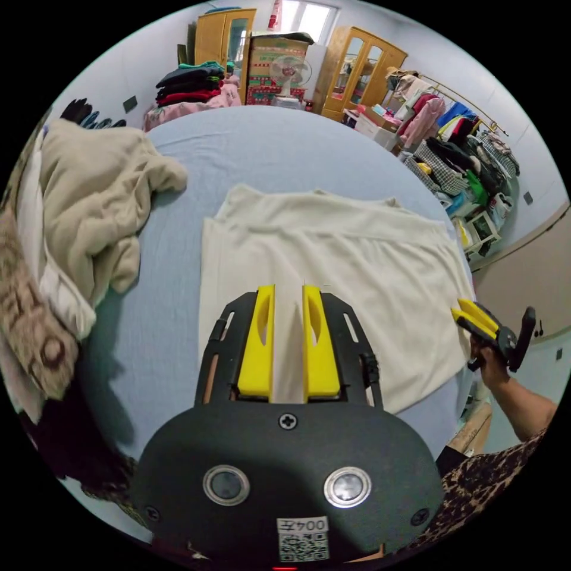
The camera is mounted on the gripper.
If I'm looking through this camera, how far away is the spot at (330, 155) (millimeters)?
It's about 353 millimeters away.
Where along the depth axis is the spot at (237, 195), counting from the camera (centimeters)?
25.9 centimeters from the camera.
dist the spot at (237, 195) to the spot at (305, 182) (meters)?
Straight line: 0.143 meters.
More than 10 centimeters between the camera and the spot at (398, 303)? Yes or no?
Yes.
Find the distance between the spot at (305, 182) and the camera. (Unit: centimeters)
I'd say 30.2 centimeters.
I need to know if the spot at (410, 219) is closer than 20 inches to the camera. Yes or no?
Yes.
